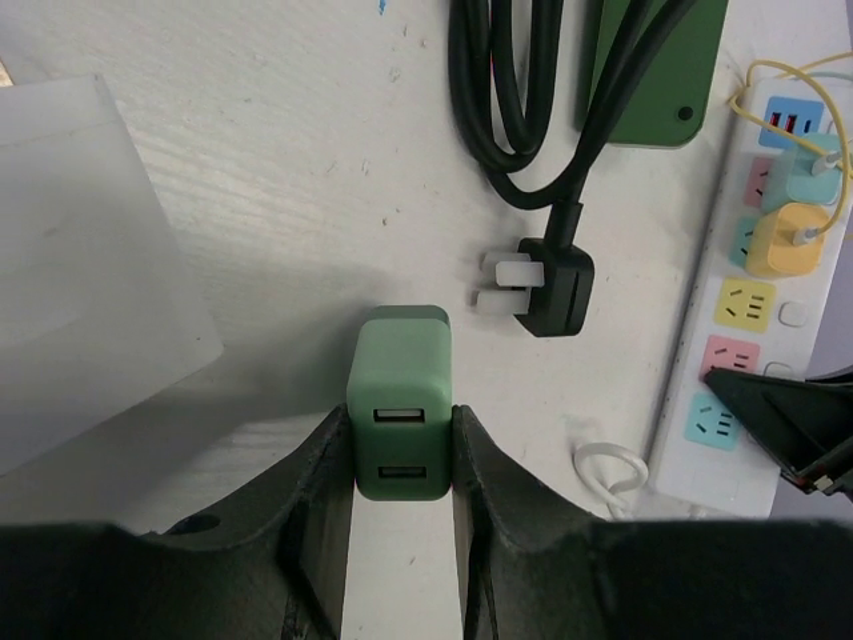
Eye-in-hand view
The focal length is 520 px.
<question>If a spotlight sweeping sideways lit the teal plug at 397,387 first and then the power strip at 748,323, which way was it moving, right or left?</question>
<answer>Right</answer>
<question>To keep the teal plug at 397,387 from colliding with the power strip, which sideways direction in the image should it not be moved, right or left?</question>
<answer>Right</answer>
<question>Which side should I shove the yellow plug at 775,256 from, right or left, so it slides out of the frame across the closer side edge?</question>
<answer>Left</answer>
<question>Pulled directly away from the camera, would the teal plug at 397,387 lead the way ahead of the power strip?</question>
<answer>No</answer>
